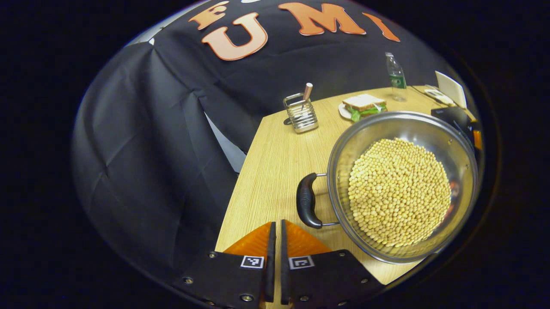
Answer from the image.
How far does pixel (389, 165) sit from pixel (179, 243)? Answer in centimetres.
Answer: 68.1 centimetres
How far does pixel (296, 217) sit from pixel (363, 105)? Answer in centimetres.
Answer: 32.2 centimetres
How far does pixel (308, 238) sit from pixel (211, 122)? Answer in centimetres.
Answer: 73.0 centimetres
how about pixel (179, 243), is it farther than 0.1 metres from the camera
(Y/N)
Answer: Y
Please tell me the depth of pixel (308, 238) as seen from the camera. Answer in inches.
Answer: 3.7 inches
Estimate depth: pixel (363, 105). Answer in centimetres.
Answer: 26.9 centimetres
